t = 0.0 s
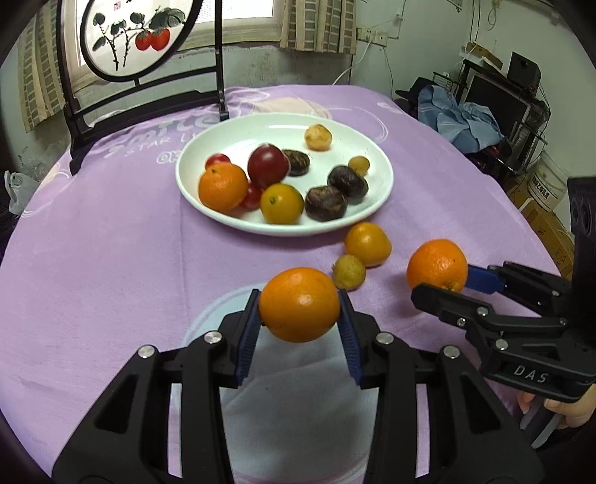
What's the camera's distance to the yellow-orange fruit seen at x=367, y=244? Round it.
7 in

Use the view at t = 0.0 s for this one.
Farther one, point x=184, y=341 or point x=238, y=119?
point x=238, y=119

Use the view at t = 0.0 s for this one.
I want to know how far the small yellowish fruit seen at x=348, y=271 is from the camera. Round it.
7 in

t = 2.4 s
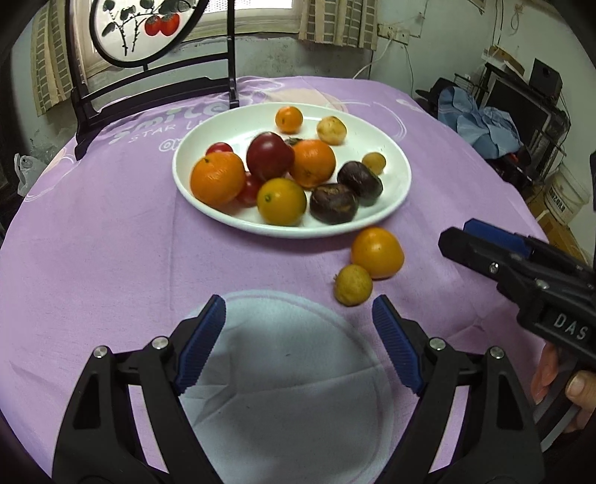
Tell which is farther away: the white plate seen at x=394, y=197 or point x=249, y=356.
the white plate seen at x=394, y=197

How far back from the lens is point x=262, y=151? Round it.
6 in

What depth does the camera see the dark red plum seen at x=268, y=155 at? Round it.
6 in

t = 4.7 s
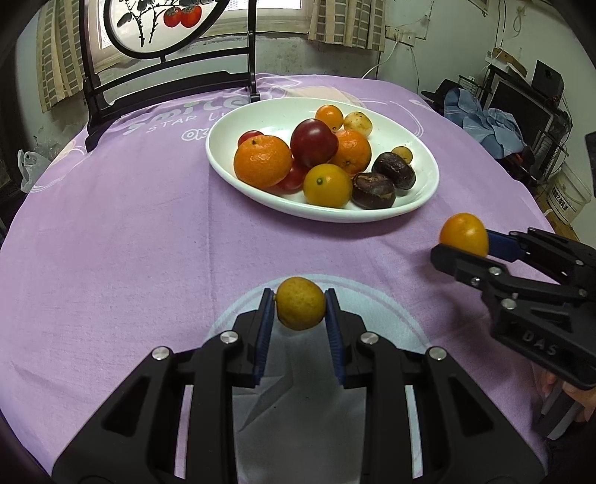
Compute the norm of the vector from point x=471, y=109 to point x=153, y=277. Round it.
54 in

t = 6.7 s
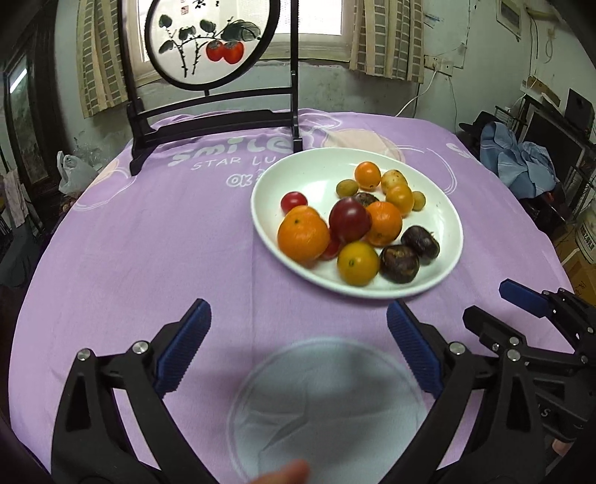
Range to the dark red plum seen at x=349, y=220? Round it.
7 in

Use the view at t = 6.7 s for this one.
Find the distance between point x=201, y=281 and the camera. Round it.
8 in

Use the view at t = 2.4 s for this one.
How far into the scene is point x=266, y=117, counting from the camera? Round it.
12 in

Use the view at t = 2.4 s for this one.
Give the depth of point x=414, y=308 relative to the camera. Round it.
6 in

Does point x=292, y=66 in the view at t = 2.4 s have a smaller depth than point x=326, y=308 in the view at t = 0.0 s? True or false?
false

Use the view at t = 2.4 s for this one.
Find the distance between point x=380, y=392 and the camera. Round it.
5 in

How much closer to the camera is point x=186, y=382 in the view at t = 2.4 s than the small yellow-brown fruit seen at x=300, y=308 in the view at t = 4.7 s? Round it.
2 in

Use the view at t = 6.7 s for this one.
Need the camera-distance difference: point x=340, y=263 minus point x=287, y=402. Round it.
2 in

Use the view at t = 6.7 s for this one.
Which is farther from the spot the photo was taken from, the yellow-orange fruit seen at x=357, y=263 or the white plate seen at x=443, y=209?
the white plate

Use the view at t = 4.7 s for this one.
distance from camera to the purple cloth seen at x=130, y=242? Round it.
6 in

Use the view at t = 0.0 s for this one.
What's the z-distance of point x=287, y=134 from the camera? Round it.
13 in

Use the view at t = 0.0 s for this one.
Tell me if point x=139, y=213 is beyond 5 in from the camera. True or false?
true

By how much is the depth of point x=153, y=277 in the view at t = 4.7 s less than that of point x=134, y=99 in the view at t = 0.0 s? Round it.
22 in

